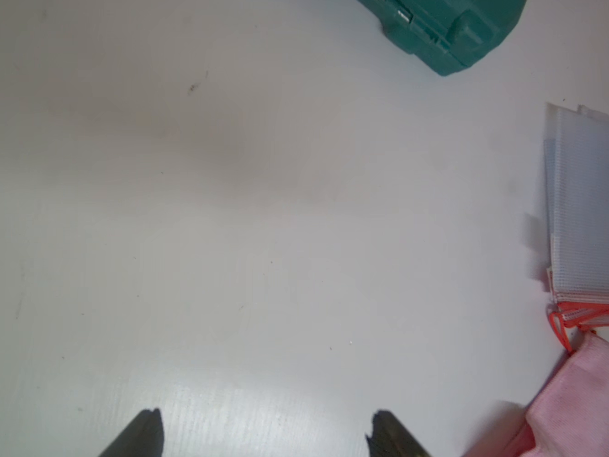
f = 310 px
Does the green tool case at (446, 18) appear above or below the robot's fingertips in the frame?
Above
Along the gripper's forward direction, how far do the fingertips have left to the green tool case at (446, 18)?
191 millimetres
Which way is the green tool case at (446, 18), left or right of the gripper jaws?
Right
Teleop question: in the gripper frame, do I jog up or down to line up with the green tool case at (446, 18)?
Up
